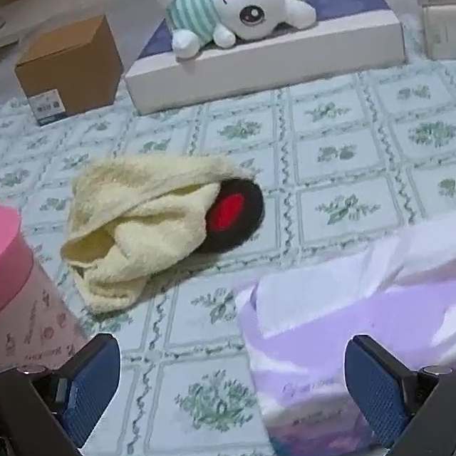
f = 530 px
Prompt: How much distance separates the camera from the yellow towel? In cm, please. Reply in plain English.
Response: The estimated depth of the yellow towel from the camera is 43.3 cm.

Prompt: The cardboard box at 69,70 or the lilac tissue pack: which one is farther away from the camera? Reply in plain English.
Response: Seen from the camera, of the cardboard box at 69,70 and the lilac tissue pack the further one is the cardboard box.

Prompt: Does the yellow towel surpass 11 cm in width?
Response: Yes

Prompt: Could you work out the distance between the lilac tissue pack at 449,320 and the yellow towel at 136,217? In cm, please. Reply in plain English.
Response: The estimated distance from the yellow towel at 136,217 to the lilac tissue pack at 449,320 is 27.0 cm.

